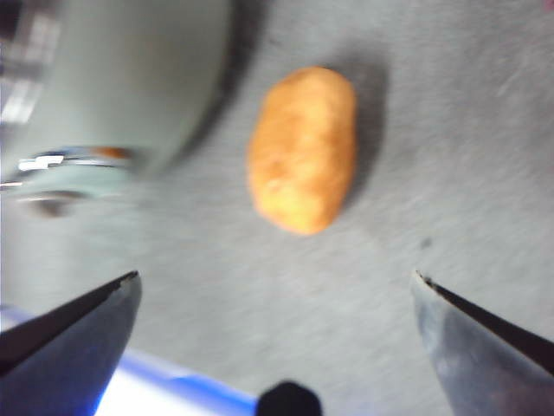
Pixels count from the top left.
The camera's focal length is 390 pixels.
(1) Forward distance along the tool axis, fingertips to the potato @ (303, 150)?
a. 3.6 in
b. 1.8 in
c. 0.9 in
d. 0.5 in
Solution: a
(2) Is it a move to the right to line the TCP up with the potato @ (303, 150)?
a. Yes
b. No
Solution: a
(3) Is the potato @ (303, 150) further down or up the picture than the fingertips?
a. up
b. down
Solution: a
